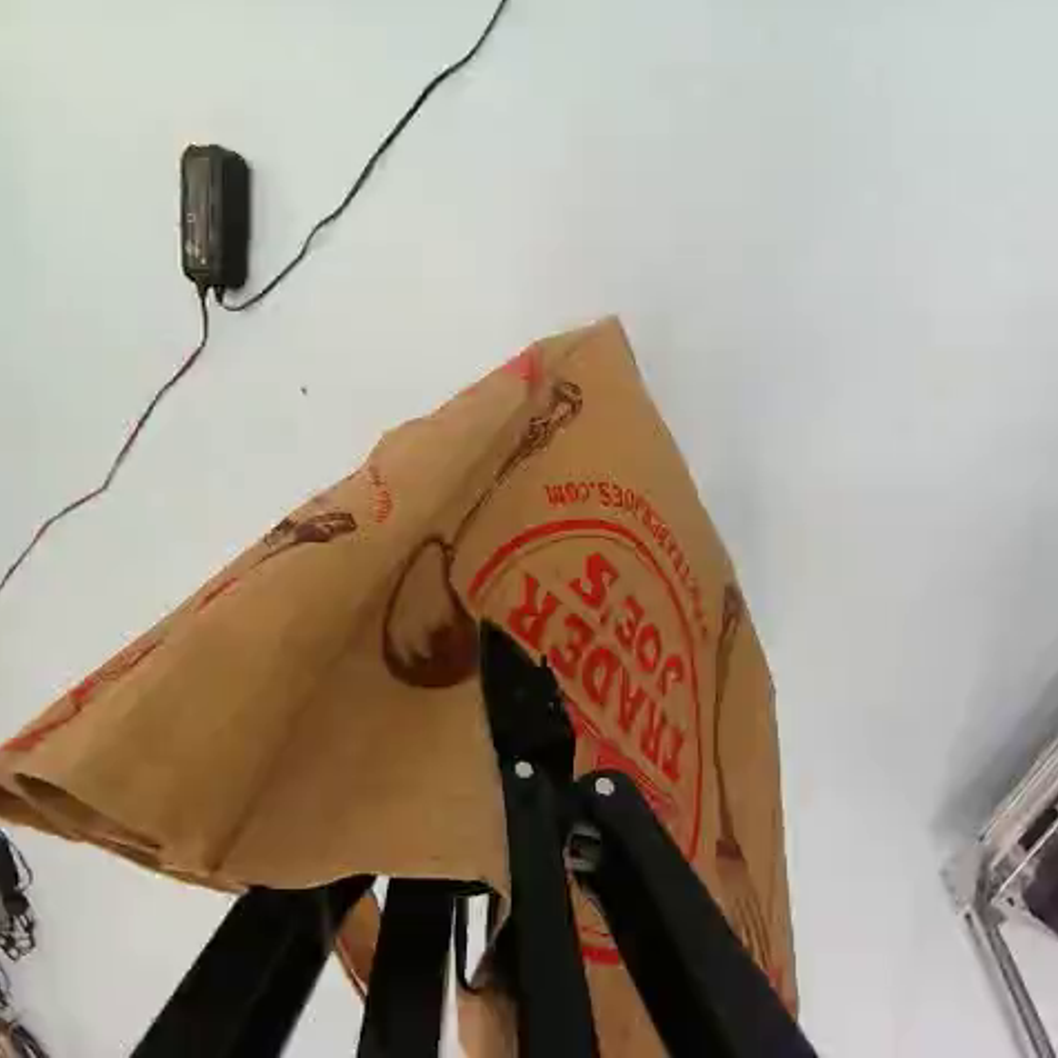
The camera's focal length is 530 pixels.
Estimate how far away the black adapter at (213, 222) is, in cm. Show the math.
Physical span: about 9.5 cm
Endpoints: (181, 222), (250, 222)
Span in pixels = 250 - 181 = 69 px
Depth = focal length * physical span / span in pixels = 530 * 9.5 / 69 = 73.0 cm
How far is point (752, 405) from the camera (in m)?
0.546
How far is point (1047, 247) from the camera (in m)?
0.423
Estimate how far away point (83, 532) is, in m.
1.121
